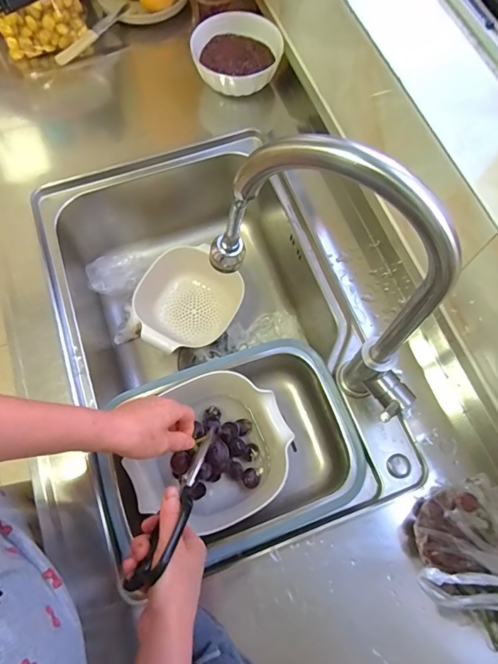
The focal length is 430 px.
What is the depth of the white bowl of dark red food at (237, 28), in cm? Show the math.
Endpoints: (190, 53), (283, 53)
Physical size: about 16.7 cm
Apparent size = 283 - 190 = 93 px
Distance = focal length * physical size / apparent size = 430 * 16.7 / 93 = 77.2 cm
